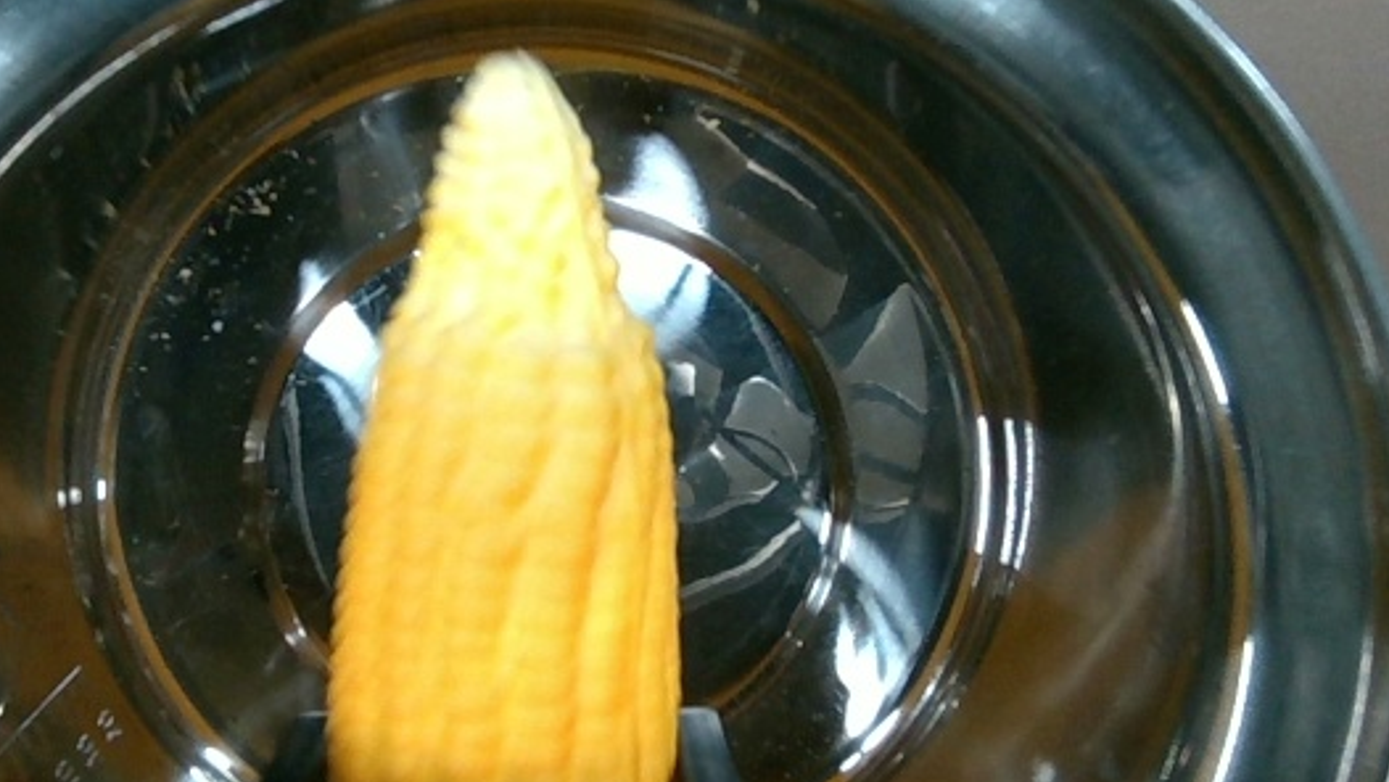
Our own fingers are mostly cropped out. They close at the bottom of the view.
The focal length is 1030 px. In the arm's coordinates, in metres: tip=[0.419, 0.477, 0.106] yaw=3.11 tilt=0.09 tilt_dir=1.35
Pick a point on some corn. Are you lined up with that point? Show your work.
Corn: pixel (503, 667)
Spot straight below the gripper: (509, 754)
Gap right in the picture ≈ 0.002 m
Gap up in the picture ≈ 0.027 m
Picture right, in the arm's axes = (cos(yaw), sin(yaw)) = (cos(3.11), sin(3.11)) = (-1.000, 0.032)
Picture up, in the arm's axes = (-sin(yaw), cos(yaw)) = (-0.032, -1.000)
Move = gap right · picture right + gap up · picture up = 0.002 · (-1.000, 0.032) + 0.027 · (-0.032, -1.000) = (-0.003, -0.027) m
New position = tip + move = (0.419, 0.477) + (-0.003, -0.027) = (0.416, 0.450) m
Length of the move = √((-0.003)² + (-0.027)²) = 0.027 m
Lined up (within 0.02 m)? 0.027 ≥ 0.02, so no
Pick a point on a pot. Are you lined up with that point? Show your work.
Pot: pixel (1002, 278)
Spot straight below the gripper: (509, 754)
Gap right in the picture ≈ 0.097 m
Gap up in the picture ≈ 0.070 m
Picture right, in the arm's axes = (cos(yaw), sin(yaw)) = (cos(3.11), sin(3.11)) = (-1.000, 0.032)
Picture up, in the arm's axes = (-sin(yaw), cos(yaw)) = (-0.032, -1.000)
Move = gap right · picture right + gap up · picture up = 0.097 · (-1.000, 0.032) + 0.070 · (-0.032, -1.000) = (-0.099, -0.067) m
New position = tip + move = (0.419, 0.477) + (-0.099, -0.067) = (0.320, 0.410) m
Length of the move = √((-0.099)² + (-0.067)²) = 0.120 m
Lined up (within 0.02 m)? 0.120 ≥ 0.02, so no
